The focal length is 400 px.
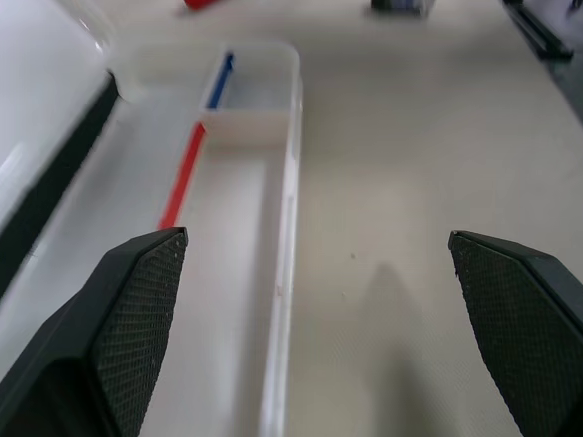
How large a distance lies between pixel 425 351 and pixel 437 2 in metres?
0.249

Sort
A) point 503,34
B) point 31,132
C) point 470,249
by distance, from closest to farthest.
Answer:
point 470,249
point 31,132
point 503,34

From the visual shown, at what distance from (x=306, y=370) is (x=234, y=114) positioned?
96mm

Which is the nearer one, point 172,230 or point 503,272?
point 503,272

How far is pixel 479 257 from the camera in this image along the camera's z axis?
0.089 metres

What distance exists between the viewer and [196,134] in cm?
15.2

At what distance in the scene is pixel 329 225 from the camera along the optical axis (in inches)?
5.39

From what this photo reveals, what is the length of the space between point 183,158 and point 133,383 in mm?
94

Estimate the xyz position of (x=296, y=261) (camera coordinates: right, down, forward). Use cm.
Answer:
(0.1, 1.4, 12.7)

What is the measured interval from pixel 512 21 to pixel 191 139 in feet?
0.739

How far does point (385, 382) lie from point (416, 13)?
0.770ft

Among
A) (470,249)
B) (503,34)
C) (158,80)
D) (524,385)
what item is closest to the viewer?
(524,385)

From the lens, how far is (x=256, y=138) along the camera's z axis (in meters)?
0.156

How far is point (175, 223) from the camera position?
0.133m

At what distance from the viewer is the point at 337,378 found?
10.4 cm

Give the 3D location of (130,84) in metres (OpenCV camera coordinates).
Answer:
(-0.078, -0.065, 0.190)

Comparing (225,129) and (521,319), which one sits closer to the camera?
(521,319)

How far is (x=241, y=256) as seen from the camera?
12.3 centimetres

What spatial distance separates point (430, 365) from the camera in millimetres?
106

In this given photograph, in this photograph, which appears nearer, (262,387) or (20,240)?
(262,387)

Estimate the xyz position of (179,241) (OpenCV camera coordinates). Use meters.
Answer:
(-0.029, 0.006, 0.103)

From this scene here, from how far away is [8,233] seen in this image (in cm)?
11.9
